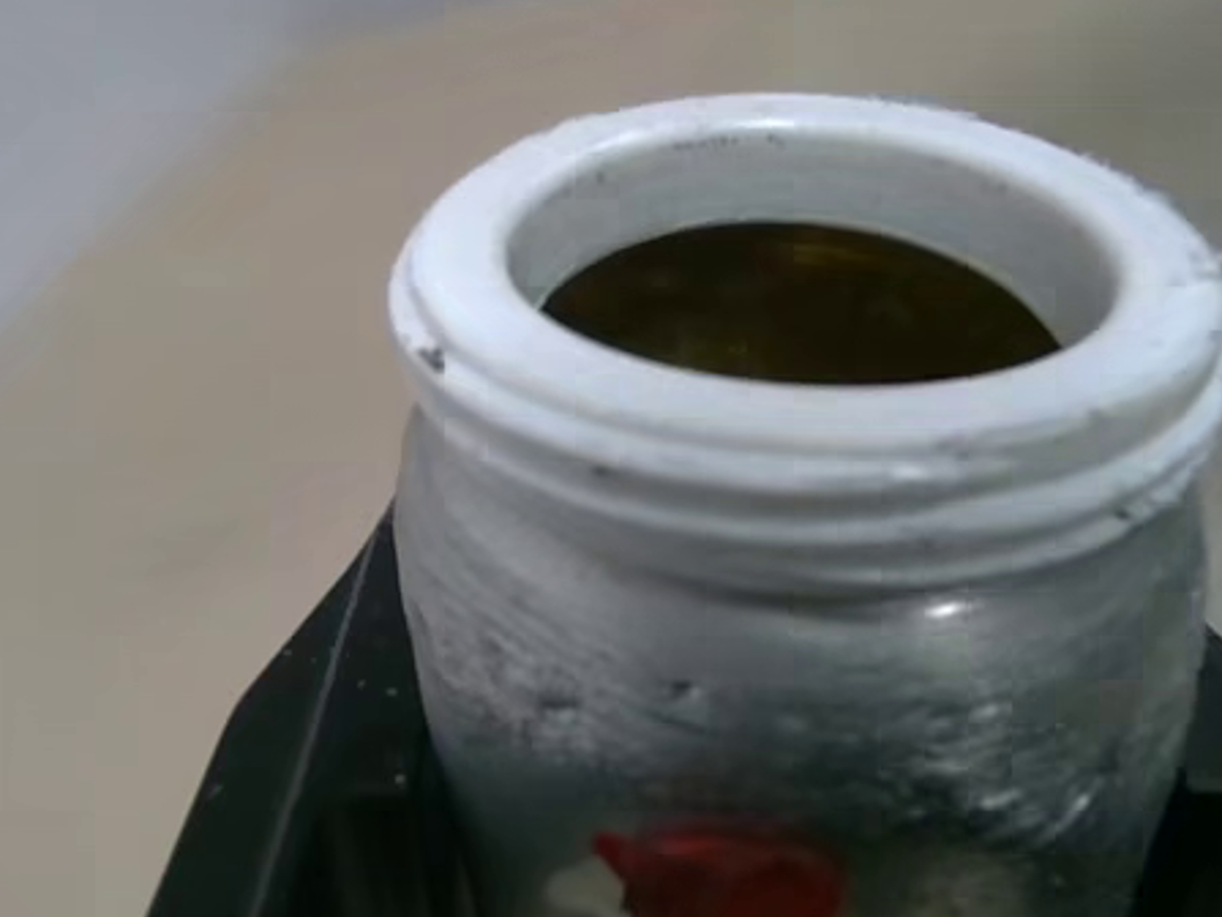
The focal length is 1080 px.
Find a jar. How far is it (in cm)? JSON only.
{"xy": [833, 661], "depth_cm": 5.1}
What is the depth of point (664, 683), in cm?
5.3
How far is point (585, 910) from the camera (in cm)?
6.0
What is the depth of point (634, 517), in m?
0.05
